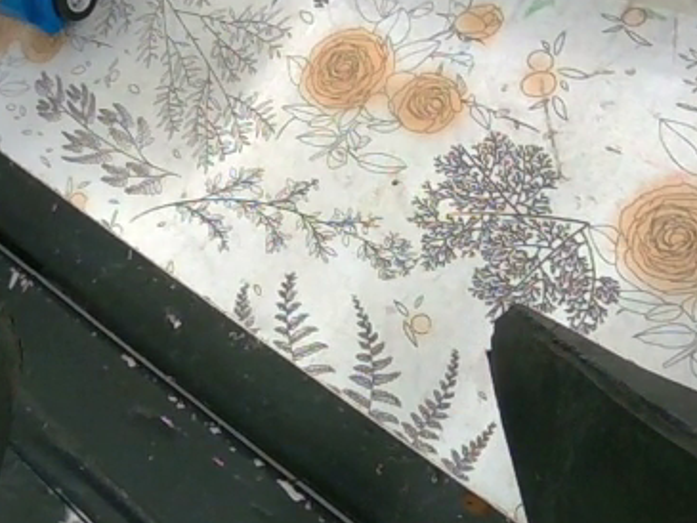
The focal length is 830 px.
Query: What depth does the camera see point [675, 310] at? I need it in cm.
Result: 28.0 cm
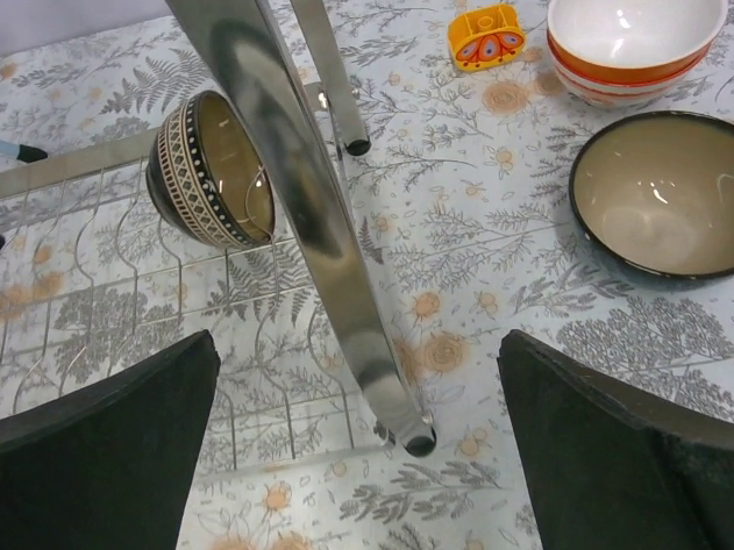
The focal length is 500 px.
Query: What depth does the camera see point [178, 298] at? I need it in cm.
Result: 42.7 cm
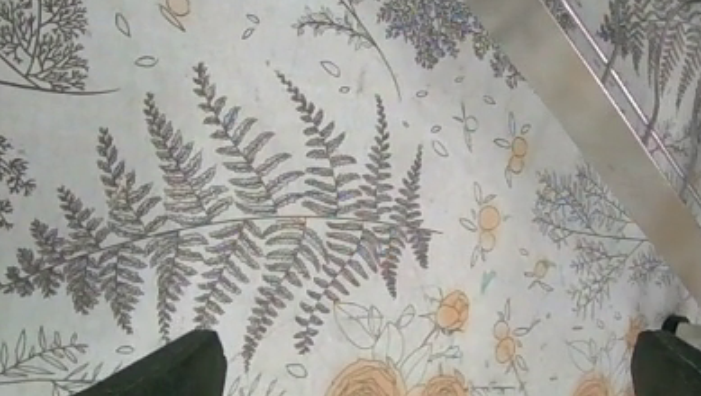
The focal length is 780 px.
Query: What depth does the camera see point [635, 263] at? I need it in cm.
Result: 40.0 cm
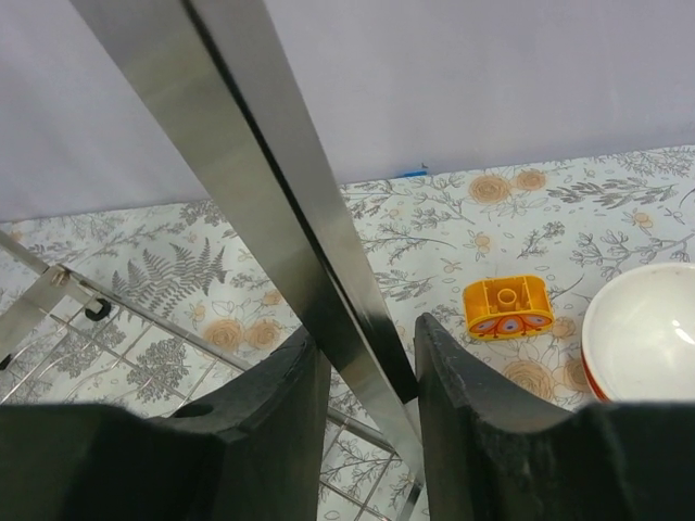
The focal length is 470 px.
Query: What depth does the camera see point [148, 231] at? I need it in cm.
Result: 54.1 cm
